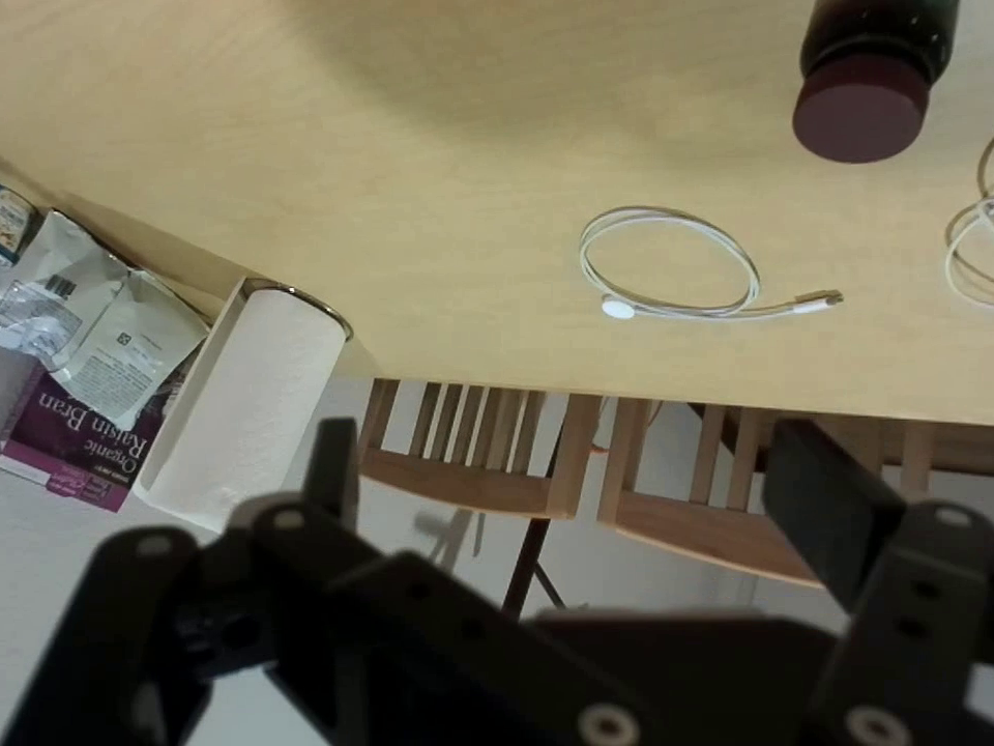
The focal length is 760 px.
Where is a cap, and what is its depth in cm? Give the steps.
Position in the image: (860, 115)
Opposite edges: (847, 161), (874, 54)
Size in the image = sqrt((874 - 847)^2 + (161 - 54)^2) = 110 px
True size ≈ 3.9 cm
Depth = focal length * true size / size in the image = 760 * 3.9 / 110 = 26.9 cm
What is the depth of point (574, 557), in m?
2.10
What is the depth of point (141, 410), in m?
1.08
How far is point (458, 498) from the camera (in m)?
1.19
